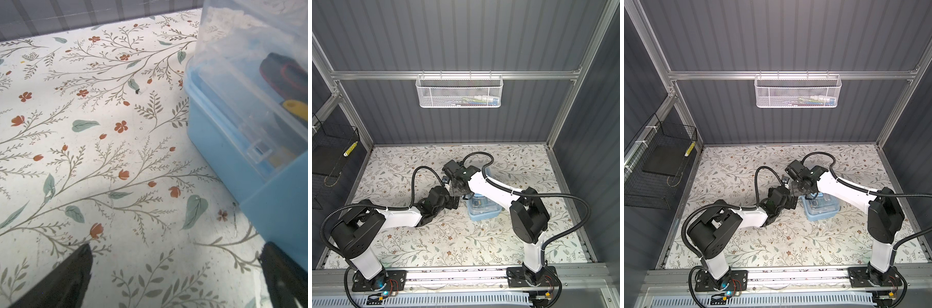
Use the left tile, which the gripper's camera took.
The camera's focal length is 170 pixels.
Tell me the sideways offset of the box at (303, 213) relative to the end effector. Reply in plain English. Measured left/right from the fingertips, the box at (303, 213) sits 0.060 meters to the right.
